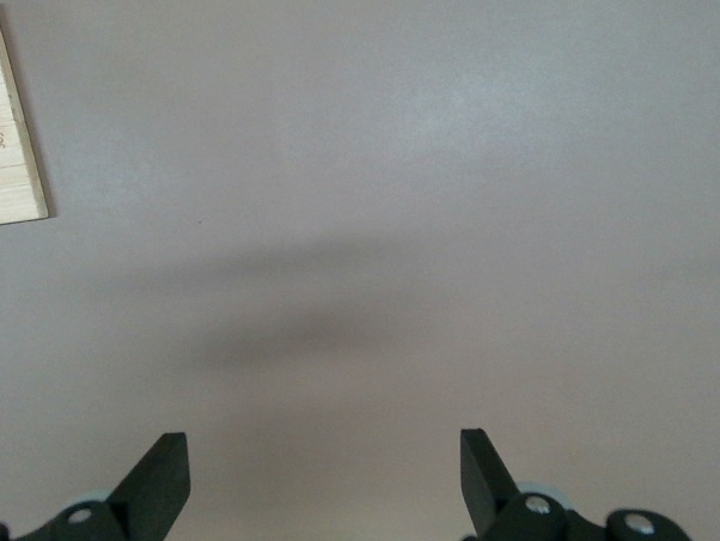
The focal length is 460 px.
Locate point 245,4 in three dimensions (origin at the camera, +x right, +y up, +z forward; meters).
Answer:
(-0.122, 0.285, 0.489)

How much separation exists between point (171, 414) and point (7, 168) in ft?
1.163

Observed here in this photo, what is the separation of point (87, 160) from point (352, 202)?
316 millimetres

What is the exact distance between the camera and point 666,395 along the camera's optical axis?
547 mm

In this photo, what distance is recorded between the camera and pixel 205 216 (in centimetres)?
54.1

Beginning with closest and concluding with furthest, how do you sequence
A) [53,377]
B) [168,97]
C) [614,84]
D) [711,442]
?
1. [614,84]
2. [168,97]
3. [711,442]
4. [53,377]

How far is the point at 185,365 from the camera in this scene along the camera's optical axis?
58.4 cm

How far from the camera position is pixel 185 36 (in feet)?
1.642

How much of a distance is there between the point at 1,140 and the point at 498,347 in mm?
623

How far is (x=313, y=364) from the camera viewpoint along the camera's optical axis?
1.874ft

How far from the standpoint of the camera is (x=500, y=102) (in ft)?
1.615

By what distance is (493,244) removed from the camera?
0.525 m

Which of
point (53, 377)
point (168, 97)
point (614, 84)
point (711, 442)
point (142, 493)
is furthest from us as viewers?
point (53, 377)

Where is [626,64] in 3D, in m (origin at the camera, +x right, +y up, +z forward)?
(0.276, 0.214, 0.475)

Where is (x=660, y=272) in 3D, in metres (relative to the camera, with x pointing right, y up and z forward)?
(0.338, -0.002, 0.518)

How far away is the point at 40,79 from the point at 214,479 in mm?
535

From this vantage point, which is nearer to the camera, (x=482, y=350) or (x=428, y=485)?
(x=482, y=350)

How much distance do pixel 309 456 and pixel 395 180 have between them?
1.202 feet

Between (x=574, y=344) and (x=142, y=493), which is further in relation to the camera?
(x=574, y=344)

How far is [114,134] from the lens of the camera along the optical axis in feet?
1.733

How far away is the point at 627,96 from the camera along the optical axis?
482 mm

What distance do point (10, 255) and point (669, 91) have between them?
2.566 ft
